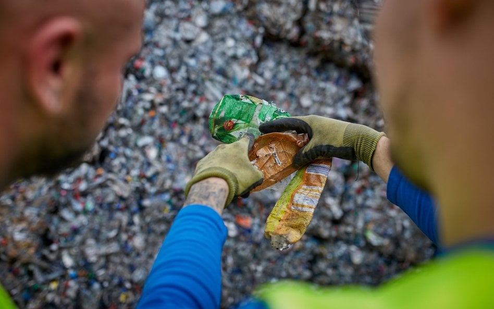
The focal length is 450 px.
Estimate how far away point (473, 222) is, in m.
0.352
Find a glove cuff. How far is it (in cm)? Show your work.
Location: (216, 174)
Edge pixels: (192, 177), (237, 183)
Size in pixels = sqrt((237 - 192)^2 + (183 - 177)^2) = 45 px
Actual size: about 7.5 cm
Depth = focal length * actual size / size in pixels = 450 * 7.5 / 45 = 75.0 cm
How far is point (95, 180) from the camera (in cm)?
101.0
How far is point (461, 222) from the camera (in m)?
0.358
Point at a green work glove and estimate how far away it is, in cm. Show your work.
Location: (329, 138)
Edge pixels: (259, 127), (374, 146)
Size in pixels = sqrt((374 - 259)^2 + (146 - 127)^2) = 117 px
Actual size: about 21.3 cm
Depth = focal length * actual size / size in pixels = 450 * 21.3 / 117 = 81.9 cm
